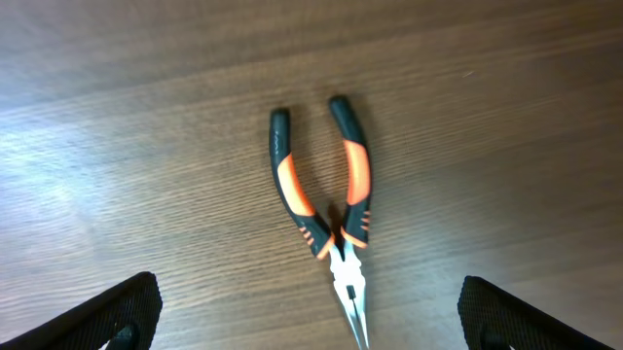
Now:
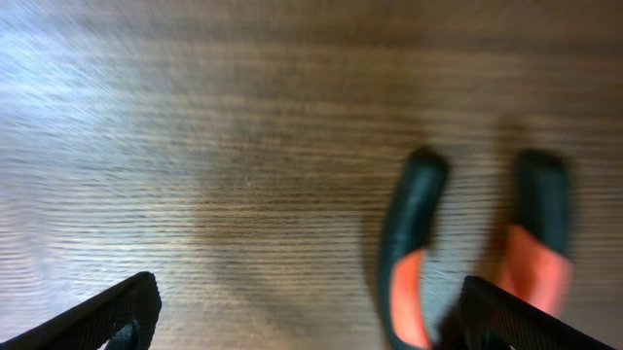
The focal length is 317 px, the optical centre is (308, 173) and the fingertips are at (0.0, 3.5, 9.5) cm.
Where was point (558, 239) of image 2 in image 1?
[352, 135]
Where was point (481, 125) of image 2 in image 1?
[306, 90]
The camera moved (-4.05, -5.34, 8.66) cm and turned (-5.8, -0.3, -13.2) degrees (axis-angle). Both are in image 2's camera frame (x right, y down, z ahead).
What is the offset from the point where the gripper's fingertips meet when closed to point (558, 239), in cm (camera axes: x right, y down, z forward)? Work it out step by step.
In image 1: (352, 135)
Lens distortion: small
Corrected for the turn = (352, 135) rotated by (5.8, 0.3, 13.2) degrees = (366, 114)
Shift in x = 366 − 558 = -192 px
Pixels from centre = 366 − 308 = 58 px
Depth = (focal length × move right − pixels from centre × move ahead) / shift = (317 × (-4.05) − 58 × 8.66) / (-192) = (-1283.85 − 502.28) / (-192) = -1786.13 / (-192) = 9.3 cm
Right of the camera = (x − centre x) × depth / focal length = (558 − 308) × 9.3 / 317 = 7.3 cm
Down from the camera = (y − centre y) × depth / focal length = (239 − 173) × 9.3 / 317 = 1.9 cm
Offset = (right, down, depth) − fingertips = (7.3, 1.9, 9.3) − (0.0, 3.5, 9.5) = (7.3, -1.6, -0.2) cm
Between the fingers? no
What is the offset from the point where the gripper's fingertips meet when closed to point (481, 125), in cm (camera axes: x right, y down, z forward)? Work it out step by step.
In image 1: (306, 90)
Lens distortion: small
Corrected for the turn = (306, 90) rotated by (5.8, 0.3, 13.2) degrees = (331, 57)
Shift in x = 331 − 481 = -150 px
Pixels from centre = 331 − 308 = 23 px
Depth = (focal length × move right − pixels from centre × move ahead) / shift = (317 × (-4.05) − 23 × 8.66) / (-150) = (-1283.85 − 199.18) / (-150) = -1483.03 / (-150) = 9.9 cm
Right of the camera = (x − centre x) × depth / focal length = (481 − 308) × 9.9 / 317 = 5.4 cm
Down from the camera = (y − centre y) × depth / focal length = (125 − 173) × 9.9 / 317 = -1.5 cm
Offset = (right, down, depth) − fingertips = (5.4, -1.5, 9.9) − (0.0, 3.5, 9.5) = (5.4, -5.0, 0.4) cm
Between the fingers? no
